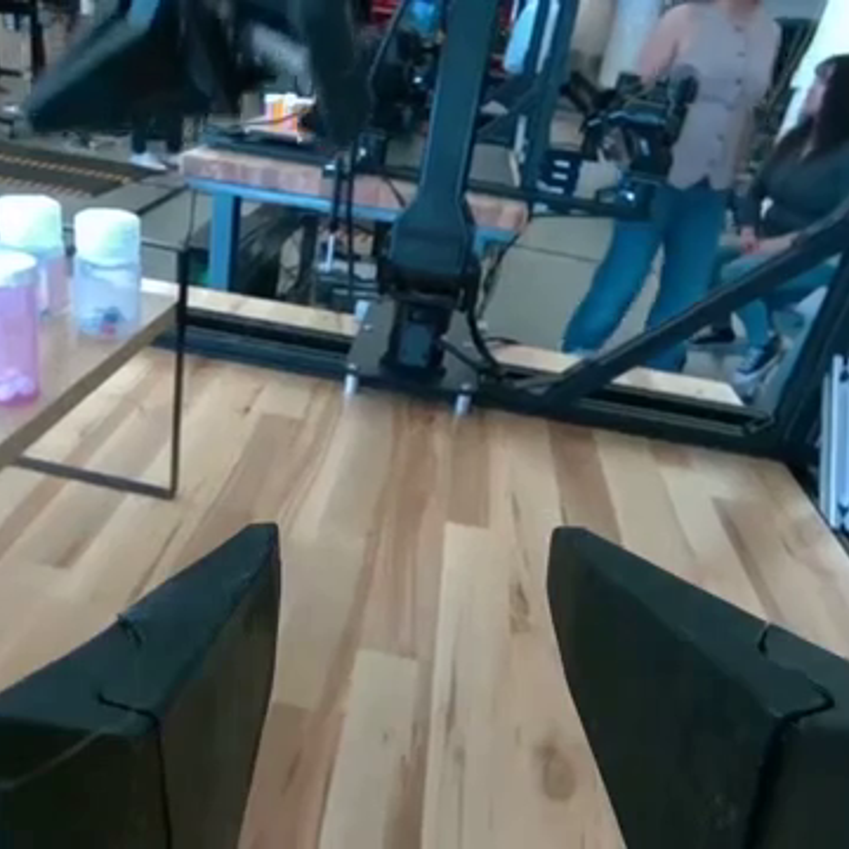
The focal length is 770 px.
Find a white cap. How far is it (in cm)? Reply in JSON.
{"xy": [109, 246], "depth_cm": 40.6}
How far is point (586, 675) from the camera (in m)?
0.093
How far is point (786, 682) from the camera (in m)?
0.064
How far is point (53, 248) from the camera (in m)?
0.405
